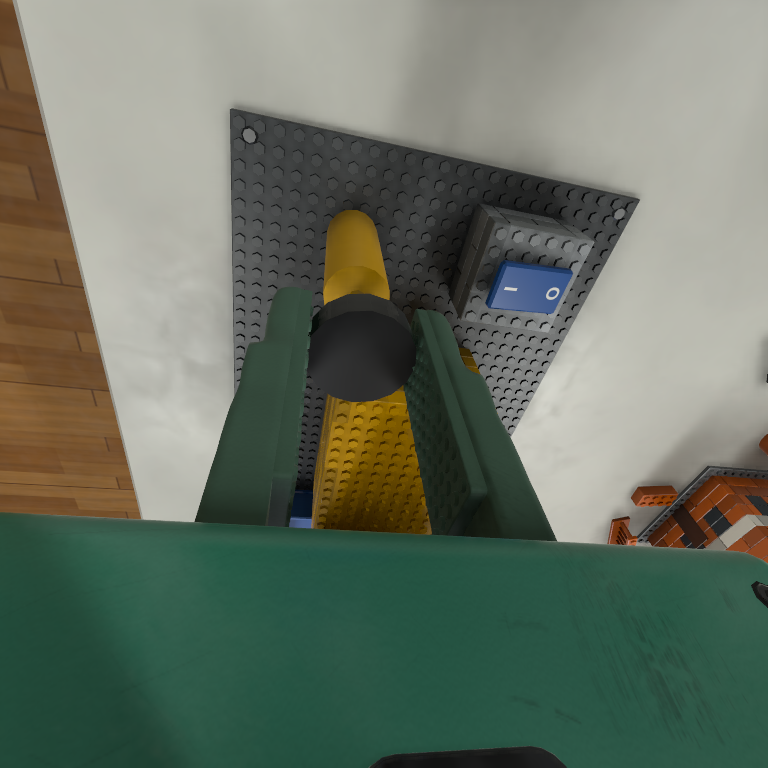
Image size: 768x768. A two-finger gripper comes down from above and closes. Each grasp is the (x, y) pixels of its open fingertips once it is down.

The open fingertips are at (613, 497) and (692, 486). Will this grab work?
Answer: No

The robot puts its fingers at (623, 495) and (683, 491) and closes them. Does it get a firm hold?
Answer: No

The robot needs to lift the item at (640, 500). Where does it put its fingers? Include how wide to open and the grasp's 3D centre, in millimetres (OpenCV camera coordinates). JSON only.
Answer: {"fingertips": [[641, 511], [661, 472]], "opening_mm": 56, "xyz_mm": [232, 95, 362]}

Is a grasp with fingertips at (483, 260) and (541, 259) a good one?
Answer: No

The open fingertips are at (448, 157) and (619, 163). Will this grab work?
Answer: No

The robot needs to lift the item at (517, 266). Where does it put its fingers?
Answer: [[479, 337], [553, 175]]

